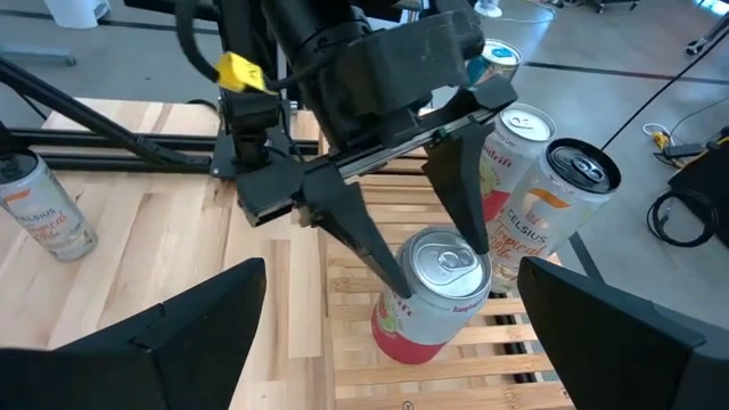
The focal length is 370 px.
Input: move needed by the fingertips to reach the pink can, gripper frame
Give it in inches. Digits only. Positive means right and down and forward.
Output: (1.5, 3.2, 3.6)
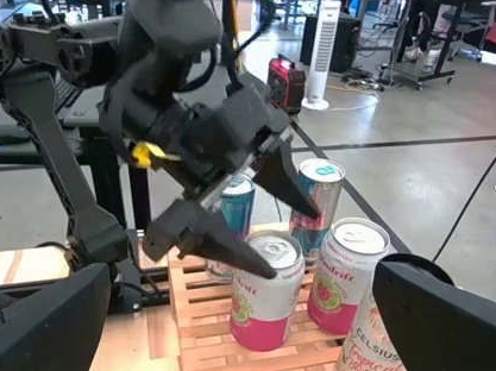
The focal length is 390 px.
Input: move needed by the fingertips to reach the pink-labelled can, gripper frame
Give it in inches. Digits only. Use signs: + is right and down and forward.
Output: (1.5, 5.3, 8.0)
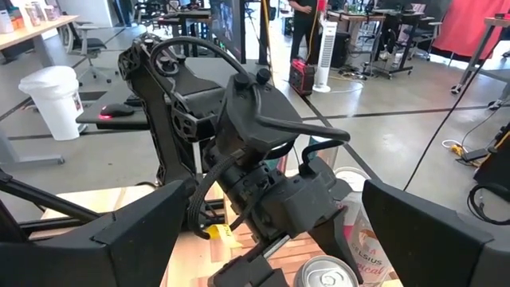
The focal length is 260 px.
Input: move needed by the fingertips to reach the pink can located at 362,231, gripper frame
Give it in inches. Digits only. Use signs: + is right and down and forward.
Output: (4.5, 5.4, 5.5)
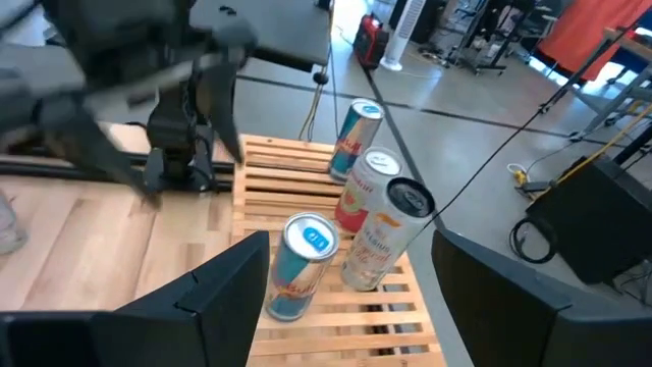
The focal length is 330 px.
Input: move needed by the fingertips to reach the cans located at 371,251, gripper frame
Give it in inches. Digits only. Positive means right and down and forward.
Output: (1.7, 5.7, 8.8)
